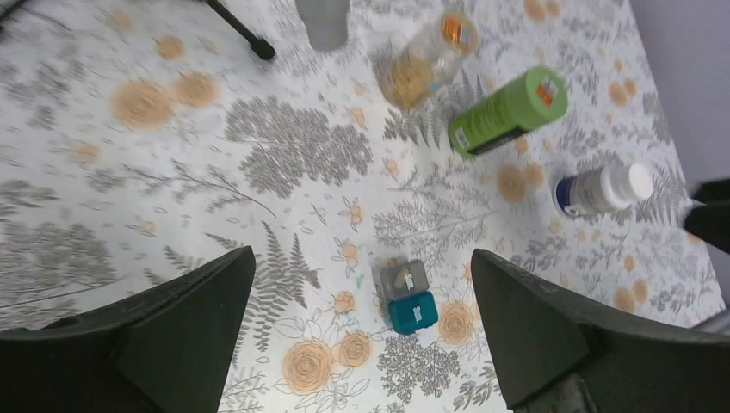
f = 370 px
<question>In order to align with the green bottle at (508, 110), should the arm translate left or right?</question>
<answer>Right</answer>
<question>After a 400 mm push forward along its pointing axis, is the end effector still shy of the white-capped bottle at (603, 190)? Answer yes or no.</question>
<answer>No</answer>
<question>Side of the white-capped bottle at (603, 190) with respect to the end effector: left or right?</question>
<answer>Right</answer>
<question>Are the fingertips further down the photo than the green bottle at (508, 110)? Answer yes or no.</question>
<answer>Yes</answer>
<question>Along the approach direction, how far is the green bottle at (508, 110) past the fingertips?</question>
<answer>192 mm</answer>
